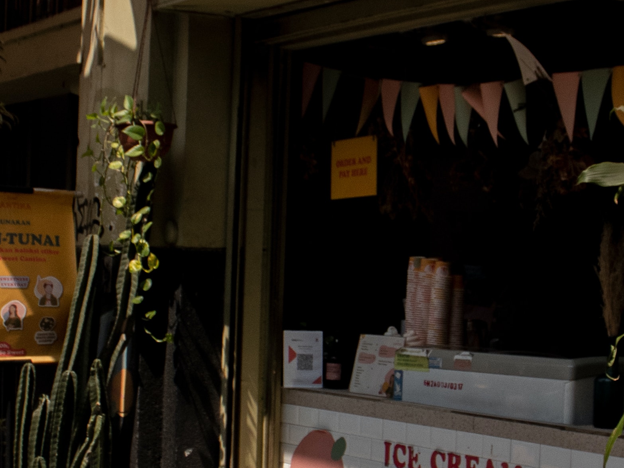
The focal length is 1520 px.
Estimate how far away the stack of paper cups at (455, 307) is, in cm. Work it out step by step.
Edges: (457, 274), (453, 349)
Physical size ~ 37.2 cm
Size in pixels = sqrt((457 - 453)**2 + (349 - 274)**2) = 75 px
Distance from the camera = focal length * physical size / size in pixels = 1520 * 37.2 / 75 = 753.9 cm
